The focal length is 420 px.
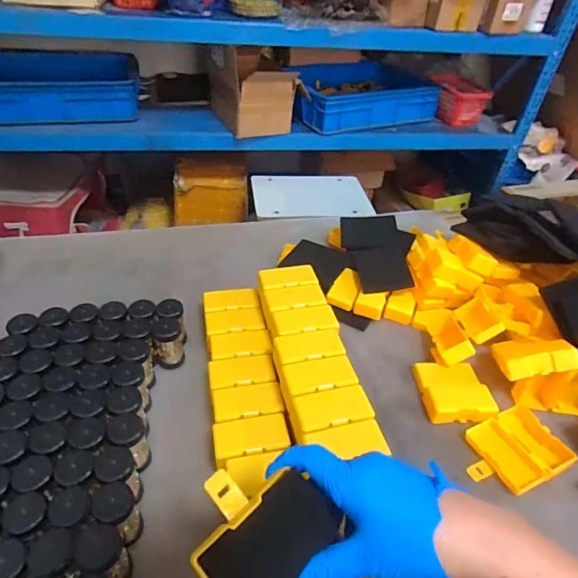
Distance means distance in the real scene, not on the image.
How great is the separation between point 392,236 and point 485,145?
95.0cm

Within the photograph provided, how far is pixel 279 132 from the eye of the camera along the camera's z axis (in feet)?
4.26

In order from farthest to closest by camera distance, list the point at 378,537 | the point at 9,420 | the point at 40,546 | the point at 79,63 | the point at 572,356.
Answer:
the point at 79,63, the point at 572,356, the point at 9,420, the point at 40,546, the point at 378,537

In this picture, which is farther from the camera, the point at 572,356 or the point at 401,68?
the point at 401,68

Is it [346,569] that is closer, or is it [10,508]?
[346,569]

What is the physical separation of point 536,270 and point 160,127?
112.6cm

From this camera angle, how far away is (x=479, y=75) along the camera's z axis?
1.46m

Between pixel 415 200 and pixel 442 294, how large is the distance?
4.002ft

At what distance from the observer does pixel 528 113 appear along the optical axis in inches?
55.52

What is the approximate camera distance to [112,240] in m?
0.71

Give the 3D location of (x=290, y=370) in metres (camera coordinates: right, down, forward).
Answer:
(0.001, 0.091, 0.476)

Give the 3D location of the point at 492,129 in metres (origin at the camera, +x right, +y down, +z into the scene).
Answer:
(0.687, -0.541, 1.436)

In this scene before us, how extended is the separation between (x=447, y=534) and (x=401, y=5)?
127.5 cm

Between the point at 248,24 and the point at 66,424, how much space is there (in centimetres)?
113.1

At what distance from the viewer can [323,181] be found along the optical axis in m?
1.32

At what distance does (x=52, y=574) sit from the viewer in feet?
1.10

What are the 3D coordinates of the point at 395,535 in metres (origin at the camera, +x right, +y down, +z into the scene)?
(0.062, 0.143, 0.247)

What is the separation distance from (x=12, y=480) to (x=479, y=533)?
388 mm

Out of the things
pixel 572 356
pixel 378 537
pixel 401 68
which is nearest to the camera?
pixel 378 537

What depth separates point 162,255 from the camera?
72.7cm

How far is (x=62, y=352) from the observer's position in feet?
1.61

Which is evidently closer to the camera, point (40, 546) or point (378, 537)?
point (378, 537)

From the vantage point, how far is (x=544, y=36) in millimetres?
1245
